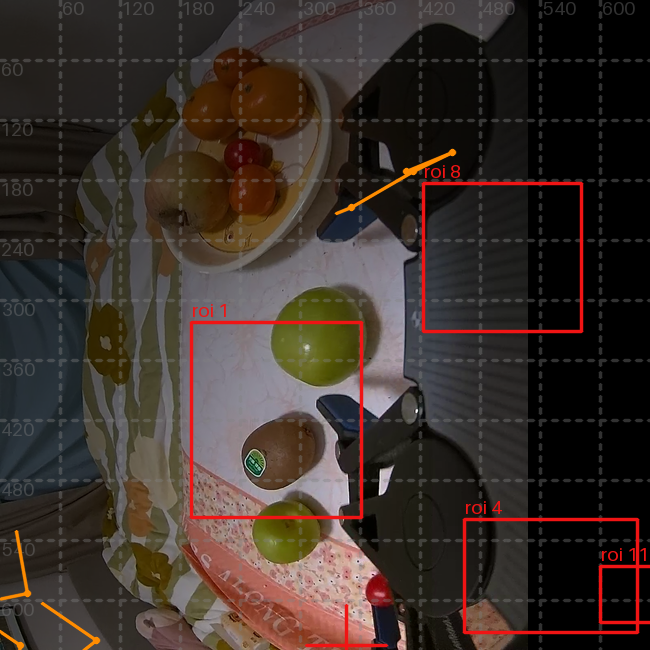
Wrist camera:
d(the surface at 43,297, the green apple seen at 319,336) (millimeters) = 1446
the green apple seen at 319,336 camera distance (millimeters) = 154
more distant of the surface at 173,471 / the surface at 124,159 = surface at 124,159
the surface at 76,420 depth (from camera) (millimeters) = 1284
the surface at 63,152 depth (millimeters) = 1036
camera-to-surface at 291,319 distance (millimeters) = 162
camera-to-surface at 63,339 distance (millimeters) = 1253
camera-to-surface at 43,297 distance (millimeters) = 1186
